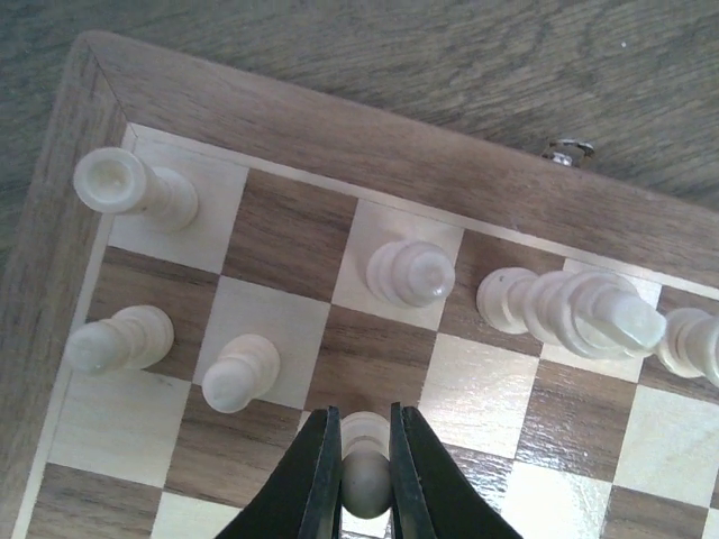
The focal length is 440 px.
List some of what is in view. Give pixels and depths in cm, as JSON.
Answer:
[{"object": "pawn", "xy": [365, 485], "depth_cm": 8.5}]

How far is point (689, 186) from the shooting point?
15.4 cm

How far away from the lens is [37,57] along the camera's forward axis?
0.454ft

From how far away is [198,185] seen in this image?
11.7cm

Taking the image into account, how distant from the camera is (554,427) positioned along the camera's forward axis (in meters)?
0.12

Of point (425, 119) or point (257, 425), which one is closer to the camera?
point (257, 425)

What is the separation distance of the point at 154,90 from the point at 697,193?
0.589 feet

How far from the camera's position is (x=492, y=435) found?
124mm

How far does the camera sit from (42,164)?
0.377ft

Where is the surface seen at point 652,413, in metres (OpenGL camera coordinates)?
(0.084, -0.041, -0.127)

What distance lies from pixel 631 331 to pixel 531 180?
66mm

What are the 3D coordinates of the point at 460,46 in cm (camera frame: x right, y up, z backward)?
(3.3, 7.7, -14.8)

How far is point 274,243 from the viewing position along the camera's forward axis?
11.9cm

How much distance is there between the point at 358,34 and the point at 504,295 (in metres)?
0.10

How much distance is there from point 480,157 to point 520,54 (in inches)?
2.14

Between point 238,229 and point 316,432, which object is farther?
point 238,229

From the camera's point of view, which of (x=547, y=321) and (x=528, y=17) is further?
(x=528, y=17)

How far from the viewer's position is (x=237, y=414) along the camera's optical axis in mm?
118
